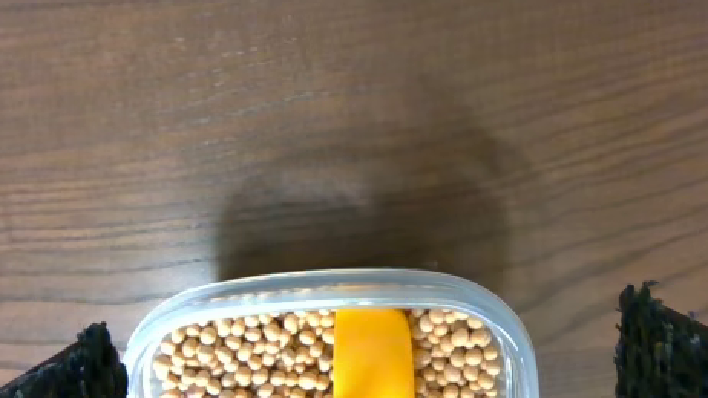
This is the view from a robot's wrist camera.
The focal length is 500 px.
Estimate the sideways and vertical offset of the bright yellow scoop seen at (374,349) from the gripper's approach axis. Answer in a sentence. Aligning the claw with the bright yellow scoop seen at (374,349) in the gripper's own frame takes 9 millimeters to the right and 66 millimeters down.
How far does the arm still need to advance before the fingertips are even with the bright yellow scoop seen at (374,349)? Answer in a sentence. Counting only the direction the gripper points, the bright yellow scoop seen at (374,349) is ahead of the jaw tips by 72 millimeters.
